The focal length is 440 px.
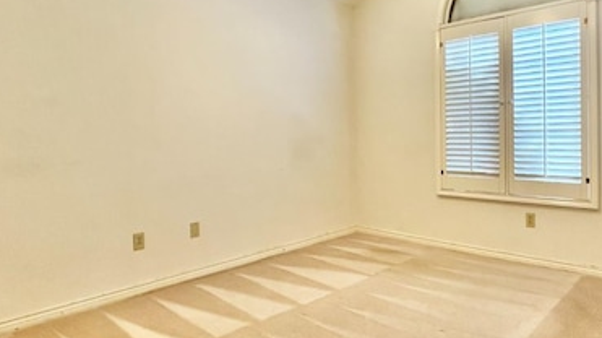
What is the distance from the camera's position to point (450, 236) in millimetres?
3745

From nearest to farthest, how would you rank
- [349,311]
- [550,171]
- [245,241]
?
[349,311]
[550,171]
[245,241]

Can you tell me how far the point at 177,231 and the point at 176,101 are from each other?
36.1 inches

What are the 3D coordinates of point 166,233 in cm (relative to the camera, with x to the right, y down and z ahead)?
(-91, 43, 322)

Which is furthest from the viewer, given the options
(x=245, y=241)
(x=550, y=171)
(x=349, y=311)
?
(x=245, y=241)

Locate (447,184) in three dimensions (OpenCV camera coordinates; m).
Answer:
(1.29, 0.13, 3.73)

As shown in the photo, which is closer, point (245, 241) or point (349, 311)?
point (349, 311)

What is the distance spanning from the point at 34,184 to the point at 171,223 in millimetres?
866

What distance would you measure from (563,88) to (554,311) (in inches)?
60.9

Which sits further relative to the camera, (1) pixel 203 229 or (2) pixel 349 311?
(1) pixel 203 229

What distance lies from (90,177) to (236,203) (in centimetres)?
108

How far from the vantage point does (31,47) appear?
2.60 meters

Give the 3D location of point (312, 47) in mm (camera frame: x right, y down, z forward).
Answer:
(121, -1134, 4036)

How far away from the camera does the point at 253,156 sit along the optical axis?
367 centimetres

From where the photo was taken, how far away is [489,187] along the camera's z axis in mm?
3434

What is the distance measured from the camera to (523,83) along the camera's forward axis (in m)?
3.13

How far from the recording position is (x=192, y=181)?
10.9 ft

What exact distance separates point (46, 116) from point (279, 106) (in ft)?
5.64

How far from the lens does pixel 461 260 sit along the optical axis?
3362mm

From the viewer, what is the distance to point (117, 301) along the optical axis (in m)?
2.94

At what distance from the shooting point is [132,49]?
2973 mm

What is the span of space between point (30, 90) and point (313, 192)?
92.1 inches

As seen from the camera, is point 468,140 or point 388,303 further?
point 468,140
